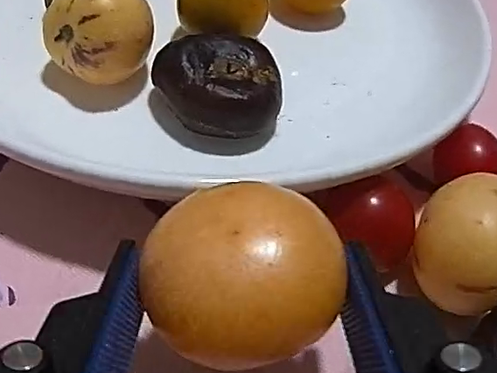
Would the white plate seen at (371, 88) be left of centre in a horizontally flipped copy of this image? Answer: yes
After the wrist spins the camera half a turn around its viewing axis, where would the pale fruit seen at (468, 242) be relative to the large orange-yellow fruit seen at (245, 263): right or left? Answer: left
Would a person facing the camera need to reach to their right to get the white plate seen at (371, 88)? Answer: no
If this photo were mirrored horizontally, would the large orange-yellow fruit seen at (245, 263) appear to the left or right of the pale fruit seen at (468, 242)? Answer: right
